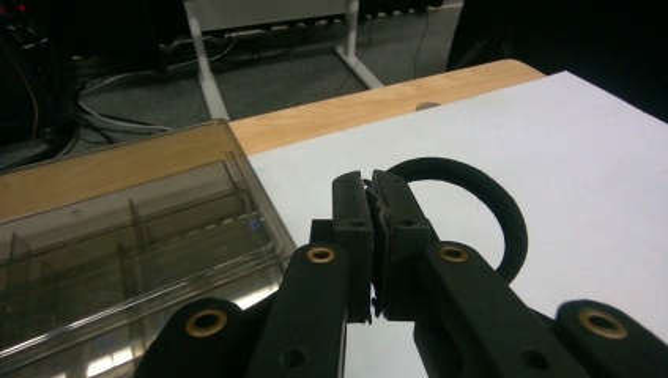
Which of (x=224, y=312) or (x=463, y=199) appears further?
(x=463, y=199)

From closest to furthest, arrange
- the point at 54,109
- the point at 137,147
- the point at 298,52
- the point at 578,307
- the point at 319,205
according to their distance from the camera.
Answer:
the point at 578,307, the point at 137,147, the point at 319,205, the point at 54,109, the point at 298,52

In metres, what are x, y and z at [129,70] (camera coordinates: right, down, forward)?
(-1.031, -0.603, 1.714)

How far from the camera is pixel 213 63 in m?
1.814

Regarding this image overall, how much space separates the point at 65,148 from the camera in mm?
1347

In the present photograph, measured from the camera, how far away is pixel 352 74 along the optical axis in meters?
1.780

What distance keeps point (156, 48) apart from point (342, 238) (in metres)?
1.677

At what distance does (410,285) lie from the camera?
0.081m

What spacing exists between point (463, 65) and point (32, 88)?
5.456 feet

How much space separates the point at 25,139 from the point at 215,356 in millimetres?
1686

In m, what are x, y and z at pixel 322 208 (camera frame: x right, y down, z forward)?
(-0.011, 0.018, 0.328)

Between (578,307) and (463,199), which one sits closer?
(578,307)

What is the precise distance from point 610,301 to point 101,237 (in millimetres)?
398

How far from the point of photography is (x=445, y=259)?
72 mm

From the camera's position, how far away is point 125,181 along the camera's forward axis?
24.2 centimetres

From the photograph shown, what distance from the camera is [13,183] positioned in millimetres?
209

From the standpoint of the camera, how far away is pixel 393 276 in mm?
81
